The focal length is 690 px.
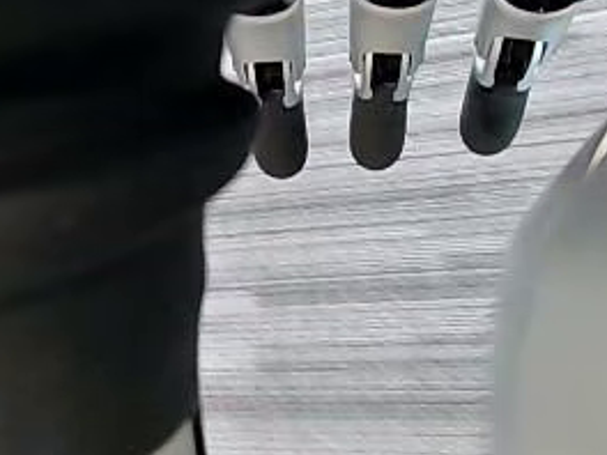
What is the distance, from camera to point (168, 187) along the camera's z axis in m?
0.06

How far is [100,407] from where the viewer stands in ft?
0.21

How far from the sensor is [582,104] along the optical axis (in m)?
0.57

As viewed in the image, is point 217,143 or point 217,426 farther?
point 217,426

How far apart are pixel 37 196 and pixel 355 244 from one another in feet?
1.91

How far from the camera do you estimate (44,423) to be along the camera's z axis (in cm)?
6.2

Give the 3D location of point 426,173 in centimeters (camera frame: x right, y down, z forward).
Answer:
(11.0, -4.9, 61.8)

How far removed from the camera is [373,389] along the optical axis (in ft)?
1.98

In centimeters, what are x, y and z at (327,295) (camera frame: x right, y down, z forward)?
(2.2, 6.1, 63.5)

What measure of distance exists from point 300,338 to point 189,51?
59.1 cm

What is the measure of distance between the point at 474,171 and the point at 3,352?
57.6 cm

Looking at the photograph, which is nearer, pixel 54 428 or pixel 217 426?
pixel 54 428

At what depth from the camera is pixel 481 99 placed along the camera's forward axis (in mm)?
172

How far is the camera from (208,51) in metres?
0.06

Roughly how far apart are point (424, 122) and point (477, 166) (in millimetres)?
64

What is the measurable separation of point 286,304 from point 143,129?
59.8 cm

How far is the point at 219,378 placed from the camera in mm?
664

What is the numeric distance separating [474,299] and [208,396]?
0.27m

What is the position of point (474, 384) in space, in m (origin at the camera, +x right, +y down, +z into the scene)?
(0.142, 0.130, 0.572)

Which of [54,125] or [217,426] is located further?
[217,426]

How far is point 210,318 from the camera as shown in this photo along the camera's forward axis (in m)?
0.68
